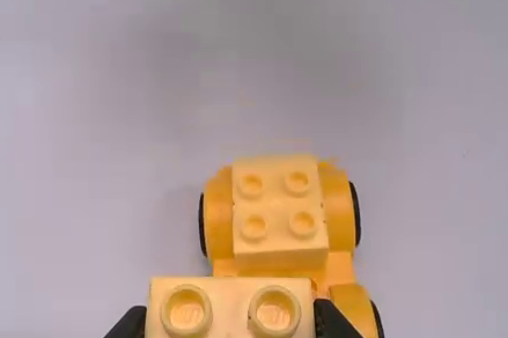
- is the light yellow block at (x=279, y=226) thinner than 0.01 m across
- No
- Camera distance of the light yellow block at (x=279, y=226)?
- About 15.4 cm
